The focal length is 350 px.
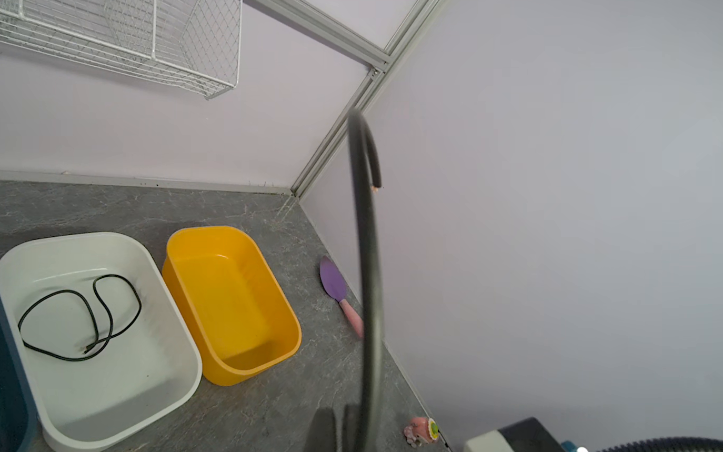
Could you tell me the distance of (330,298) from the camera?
2.556 ft

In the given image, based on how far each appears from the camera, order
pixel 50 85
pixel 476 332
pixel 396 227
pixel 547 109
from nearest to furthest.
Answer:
1. pixel 50 85
2. pixel 547 109
3. pixel 476 332
4. pixel 396 227

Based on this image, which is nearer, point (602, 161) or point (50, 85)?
point (50, 85)

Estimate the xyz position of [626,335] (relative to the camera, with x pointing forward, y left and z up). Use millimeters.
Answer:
(618, -429, -168)

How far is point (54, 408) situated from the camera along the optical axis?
357 millimetres

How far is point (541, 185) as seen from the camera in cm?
67.9

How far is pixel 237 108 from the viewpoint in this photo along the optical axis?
2.264ft

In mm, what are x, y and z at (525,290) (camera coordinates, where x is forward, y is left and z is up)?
(698, -304, -114)

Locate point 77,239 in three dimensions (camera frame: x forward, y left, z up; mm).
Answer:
(429, 369, -17)

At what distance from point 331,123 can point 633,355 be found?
736 mm

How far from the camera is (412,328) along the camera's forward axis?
818 mm

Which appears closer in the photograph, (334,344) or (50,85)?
(50,85)

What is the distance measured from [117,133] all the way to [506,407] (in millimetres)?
859

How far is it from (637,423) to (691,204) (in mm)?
335

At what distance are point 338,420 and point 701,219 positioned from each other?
0.622 meters

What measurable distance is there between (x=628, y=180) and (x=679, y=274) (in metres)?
0.151

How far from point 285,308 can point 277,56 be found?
0.437 metres

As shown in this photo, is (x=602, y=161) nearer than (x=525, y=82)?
Yes

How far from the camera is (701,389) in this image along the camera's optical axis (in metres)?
0.574

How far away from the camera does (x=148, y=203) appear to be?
619 millimetres

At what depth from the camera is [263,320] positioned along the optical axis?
2.003 ft

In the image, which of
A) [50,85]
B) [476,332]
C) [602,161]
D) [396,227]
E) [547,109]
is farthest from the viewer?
[396,227]

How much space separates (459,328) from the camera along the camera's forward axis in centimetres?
76.2
